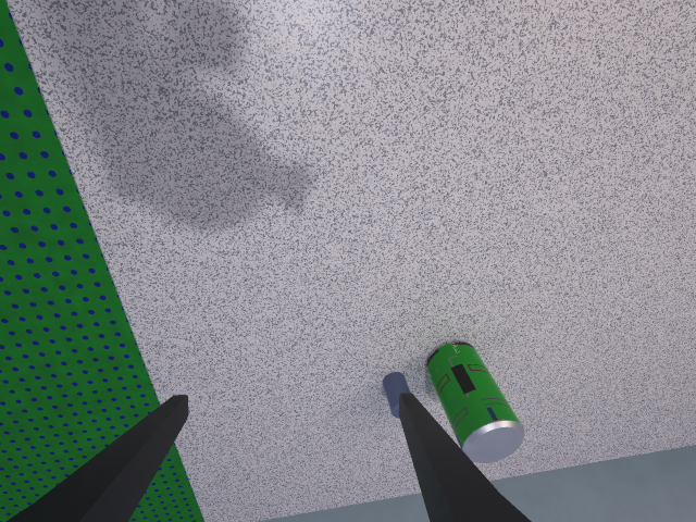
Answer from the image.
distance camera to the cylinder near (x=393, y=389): 0.481 meters
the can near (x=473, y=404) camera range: 0.412 meters
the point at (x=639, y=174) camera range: 0.410 meters
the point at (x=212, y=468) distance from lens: 0.542 meters
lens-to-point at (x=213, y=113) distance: 0.317 meters
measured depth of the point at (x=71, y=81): 0.290 meters
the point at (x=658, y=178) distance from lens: 0.417 meters
